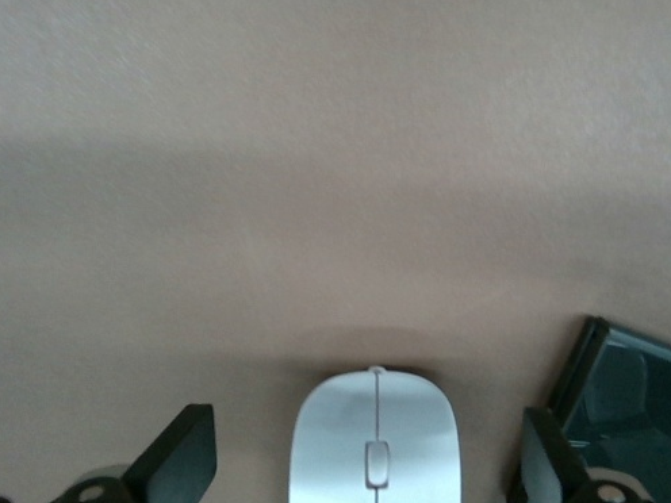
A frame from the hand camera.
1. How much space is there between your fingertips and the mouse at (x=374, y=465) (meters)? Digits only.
0.011
